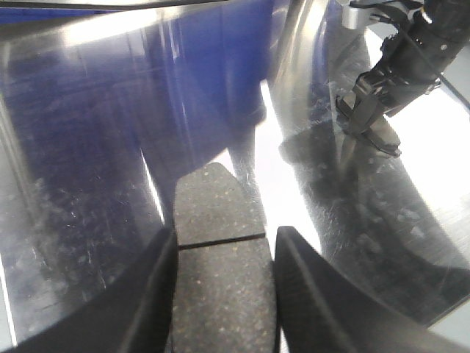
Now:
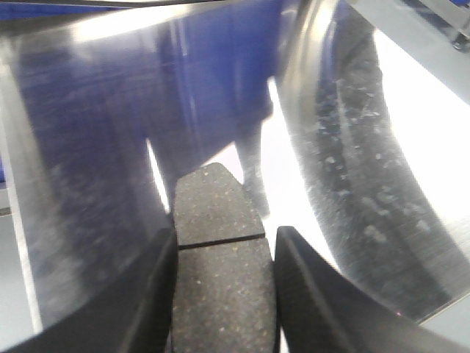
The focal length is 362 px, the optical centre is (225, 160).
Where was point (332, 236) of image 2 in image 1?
[325, 246]
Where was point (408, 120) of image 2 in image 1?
[401, 122]
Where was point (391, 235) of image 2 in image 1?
[385, 243]
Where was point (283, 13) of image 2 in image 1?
[273, 13]
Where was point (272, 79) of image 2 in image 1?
[265, 83]
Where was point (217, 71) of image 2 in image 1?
[206, 76]
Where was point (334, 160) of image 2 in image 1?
[326, 166]
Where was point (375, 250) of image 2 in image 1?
[369, 259]
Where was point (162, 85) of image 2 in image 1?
[150, 91]
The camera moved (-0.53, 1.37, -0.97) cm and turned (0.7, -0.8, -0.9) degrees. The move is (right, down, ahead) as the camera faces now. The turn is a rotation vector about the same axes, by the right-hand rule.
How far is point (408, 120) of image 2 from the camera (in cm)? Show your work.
Match in image 1: (401, 122)
Lens distortion: small
Corrected for the turn = (401, 122) rotated by (-0.7, 0.8, 0.9) degrees = (408, 129)
Disparity in y = 129 − 120 = 9 px, too small to triangulate
Depth ≈ 48.8 cm
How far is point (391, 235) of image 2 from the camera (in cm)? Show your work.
Match in image 1: (385, 243)
Lens distortion: small
Corrected for the turn = (385, 243) rotated by (-0.7, 0.8, 0.9) degrees = (390, 251)
Disparity in y = 251 − 235 = 16 px
Pixels from centre = 251 − 160 = 91 px
Depth = (focal length × move down − pixels from centre × move ahead) / disparity = (362 × 1.37 − 91 × (-0.97)) / 16 = (495.94 − (-88.27)) / 16 = 584.21 / 16 = 36.5 cm
